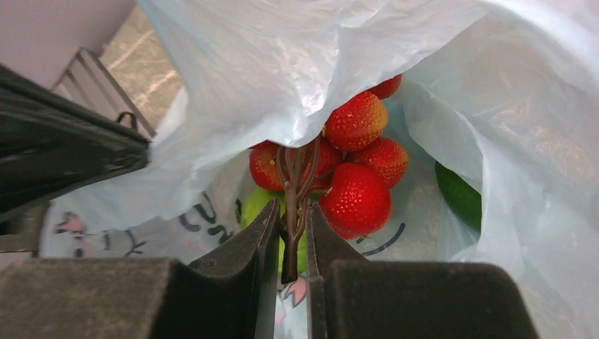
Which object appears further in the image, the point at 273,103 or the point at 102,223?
the point at 102,223

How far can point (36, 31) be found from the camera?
1.339 ft

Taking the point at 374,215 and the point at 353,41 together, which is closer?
the point at 353,41

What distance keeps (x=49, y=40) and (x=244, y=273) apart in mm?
539

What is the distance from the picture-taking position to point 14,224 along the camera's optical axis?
210 mm

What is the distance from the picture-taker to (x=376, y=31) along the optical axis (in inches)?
4.49

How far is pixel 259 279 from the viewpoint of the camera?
0.079m

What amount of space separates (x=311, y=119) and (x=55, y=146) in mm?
101

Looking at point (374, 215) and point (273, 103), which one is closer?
point (273, 103)

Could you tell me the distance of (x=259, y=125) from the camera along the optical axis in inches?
5.04

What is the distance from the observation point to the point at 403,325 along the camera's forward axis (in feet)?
0.096

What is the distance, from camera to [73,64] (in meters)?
0.459

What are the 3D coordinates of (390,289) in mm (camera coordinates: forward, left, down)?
(31, -9, 12)

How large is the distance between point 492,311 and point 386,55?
0.106 metres

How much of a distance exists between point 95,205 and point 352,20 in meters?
0.159

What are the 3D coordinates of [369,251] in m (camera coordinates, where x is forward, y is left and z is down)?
(0.258, -0.055, 0.071)

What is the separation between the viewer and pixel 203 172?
15.6cm
